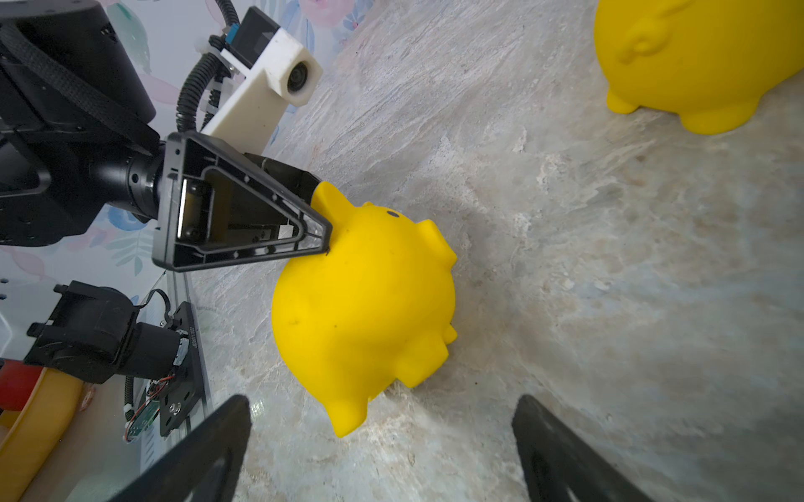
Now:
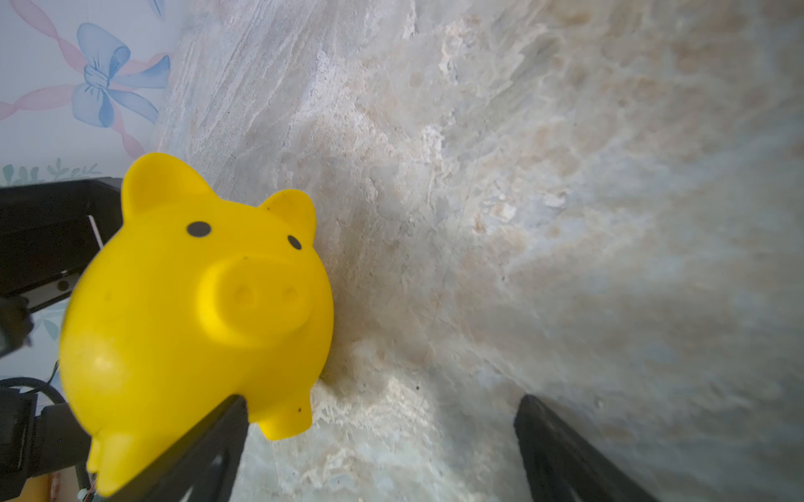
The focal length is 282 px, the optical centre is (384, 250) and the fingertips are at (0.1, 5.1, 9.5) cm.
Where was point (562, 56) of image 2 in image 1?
[623, 201]
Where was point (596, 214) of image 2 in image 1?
[628, 301]
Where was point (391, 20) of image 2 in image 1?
[506, 136]
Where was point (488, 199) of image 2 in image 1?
[555, 272]
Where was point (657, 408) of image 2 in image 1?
[646, 427]
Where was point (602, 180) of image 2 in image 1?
[635, 282]
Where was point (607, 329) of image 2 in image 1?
[622, 372]
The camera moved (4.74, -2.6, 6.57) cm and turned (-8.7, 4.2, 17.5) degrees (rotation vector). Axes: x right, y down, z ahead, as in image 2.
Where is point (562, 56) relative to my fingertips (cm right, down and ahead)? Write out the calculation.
Same point in image 1: (623, 201)
Lens distortion: small, but non-square pixels can throw off triangulation
Estimated depth ≈ 11.2 cm
Right of the camera ≈ 7.1 cm
Down from the camera ≈ -7.2 cm
From the fingertips = (right, down, depth) - fingertips = (7.1, -7.2, 11.2) - (0.1, 5.1, 9.5) = (7.0, -12.3, 1.7) cm
Between the fingers? no
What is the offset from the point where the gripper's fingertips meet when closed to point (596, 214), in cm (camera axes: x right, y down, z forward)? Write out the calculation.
Same point in image 1: (628, 301)
Lens distortion: small, but non-square pixels can throw off triangulation
Estimated depth ≈ 9.8 cm
Right of the camera = (x - centre x) × depth / focal length = (596 - 384) × 9.8 / 282 = 7.4 cm
Down from the camera = (y - centre y) × depth / focal length = (214 - 250) × 9.8 / 282 = -1.3 cm
From the fingertips = (right, down, depth) - fingertips = (7.4, -1.3, 9.8) - (0.1, 5.1, 9.5) = (7.3, -6.4, 0.3) cm
Between the fingers? no
